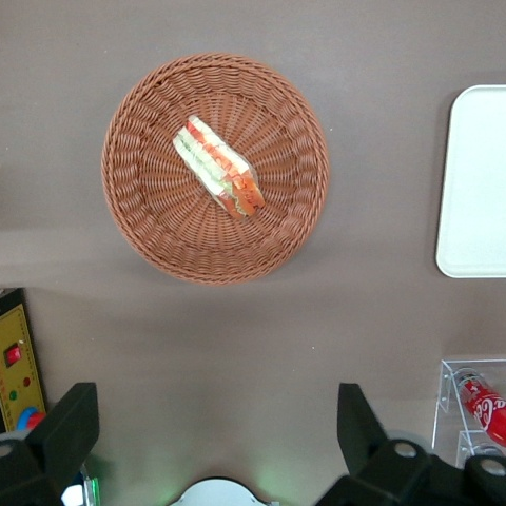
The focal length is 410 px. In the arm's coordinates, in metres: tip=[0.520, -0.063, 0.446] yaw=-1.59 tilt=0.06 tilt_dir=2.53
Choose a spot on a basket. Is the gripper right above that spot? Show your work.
Basket: pixel (139, 211)
Where the gripper would land: (251, 230)
Offset right in the image: about -0.156 m
Offset up in the image: about 0.030 m
Image right, in the arm's axes = (cos(yaw), sin(yaw)) = (cos(-1.59), sin(-1.59)) = (-0.019, -1.000)
Image up, in the arm's axes = (-sin(yaw), cos(yaw)) = (1.000, -0.019)
Move = offset right * image right + offset up * image up = -0.156 * (-0.019, -1.000) + 0.030 * (1.000, -0.019) = (0.033, 0.155) m
New position = tip + move = (0.520, -0.063) + (0.033, 0.155) = (0.553, 0.092) m
Length of the move = sqrt(0.033^2 + 0.155^2) = 0.158 m
Lined up (within 0.02 m)? 0.158 >= 0.02, so no
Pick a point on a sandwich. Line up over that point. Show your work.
Sandwich: pixel (217, 169)
Where the gripper would land: (251, 230)
Offset right in the image: about -0.035 m
Offset up in the image: about 0.086 m
Image right, in the arm's axes = (cos(yaw), sin(yaw)) = (cos(-1.59), sin(-1.59)) = (-0.019, -1.000)
Image up, in the arm's axes = (-sin(yaw), cos(yaw)) = (1.000, -0.019)
Move = offset right * image right + offset up * image up = -0.035 * (-0.019, -1.000) + 0.086 * (1.000, -0.019) = (0.087, 0.033) m
New position = tip + move = (0.520, -0.063) + (0.087, 0.033) = (0.607, -0.030) m
Length of the move = sqrt(0.087^2 + 0.033^2) = 0.093 m
Already lined up (within 0.02 m)? 0.093 >= 0.02, so no
